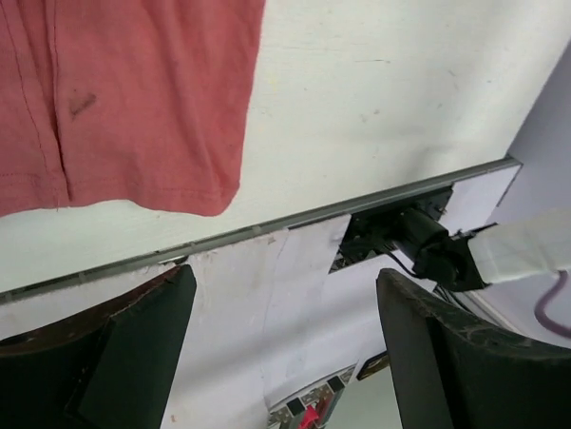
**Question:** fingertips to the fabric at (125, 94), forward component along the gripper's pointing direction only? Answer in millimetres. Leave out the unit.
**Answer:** 122

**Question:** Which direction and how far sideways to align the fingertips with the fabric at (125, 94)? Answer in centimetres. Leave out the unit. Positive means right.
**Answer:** -9.8

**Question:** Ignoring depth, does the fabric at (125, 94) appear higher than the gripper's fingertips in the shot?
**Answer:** yes

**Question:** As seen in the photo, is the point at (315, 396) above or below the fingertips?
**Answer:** below

